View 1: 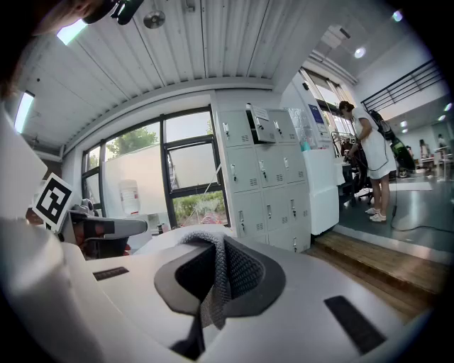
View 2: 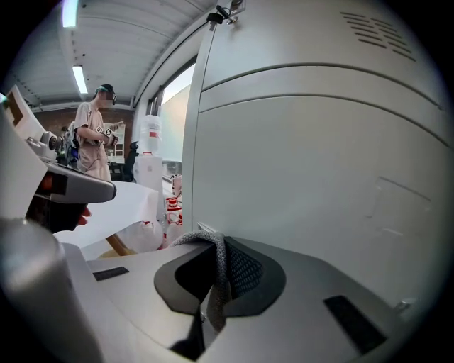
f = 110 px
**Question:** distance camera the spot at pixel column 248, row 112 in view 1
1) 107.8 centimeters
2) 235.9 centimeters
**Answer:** 1

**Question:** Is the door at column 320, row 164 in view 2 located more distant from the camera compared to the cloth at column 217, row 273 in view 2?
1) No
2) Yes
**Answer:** 1

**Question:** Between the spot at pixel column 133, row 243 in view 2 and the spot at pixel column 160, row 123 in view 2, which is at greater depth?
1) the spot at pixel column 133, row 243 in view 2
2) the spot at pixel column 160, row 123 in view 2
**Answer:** 2

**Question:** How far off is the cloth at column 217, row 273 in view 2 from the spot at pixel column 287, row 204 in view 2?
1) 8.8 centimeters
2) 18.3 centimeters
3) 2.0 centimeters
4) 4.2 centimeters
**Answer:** 1

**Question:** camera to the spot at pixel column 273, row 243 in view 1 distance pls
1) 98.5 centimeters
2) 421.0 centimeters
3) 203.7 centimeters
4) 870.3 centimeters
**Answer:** 1

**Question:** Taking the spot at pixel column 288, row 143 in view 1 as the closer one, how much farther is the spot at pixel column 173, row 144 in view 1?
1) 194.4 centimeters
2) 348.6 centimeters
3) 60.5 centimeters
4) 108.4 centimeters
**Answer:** 3

